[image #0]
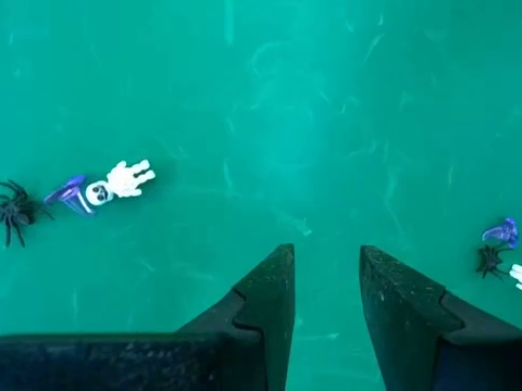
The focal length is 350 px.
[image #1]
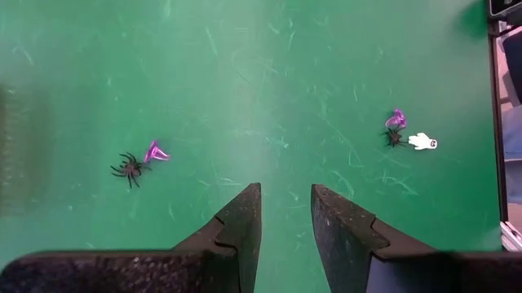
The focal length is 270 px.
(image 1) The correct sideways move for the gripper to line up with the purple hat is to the left.
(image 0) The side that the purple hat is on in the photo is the right.
